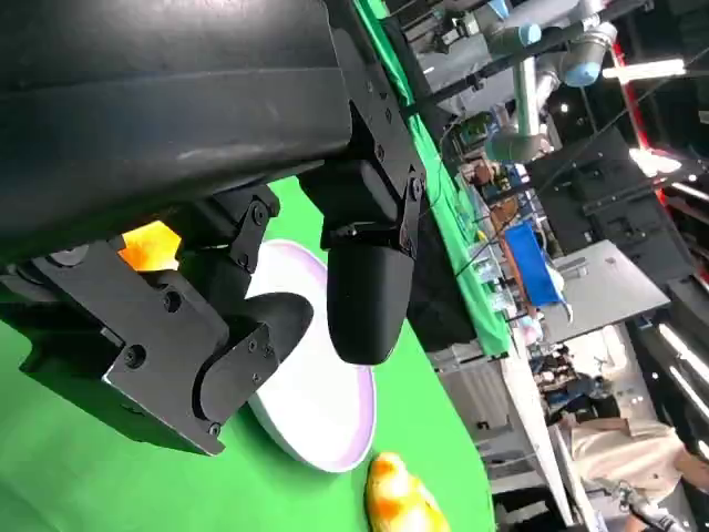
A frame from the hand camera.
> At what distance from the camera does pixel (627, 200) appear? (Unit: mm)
Pixel (627, 200) sits about 2220 mm away.
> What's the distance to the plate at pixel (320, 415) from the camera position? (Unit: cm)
That's 36.2 cm.
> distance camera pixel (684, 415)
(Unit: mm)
The camera is 4706 mm from pixel (684, 415).
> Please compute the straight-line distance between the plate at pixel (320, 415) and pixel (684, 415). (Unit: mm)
5815 mm or so.
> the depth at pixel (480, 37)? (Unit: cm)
Its depth is about 155.2 cm.
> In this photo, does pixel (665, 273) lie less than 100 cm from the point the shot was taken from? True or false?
False
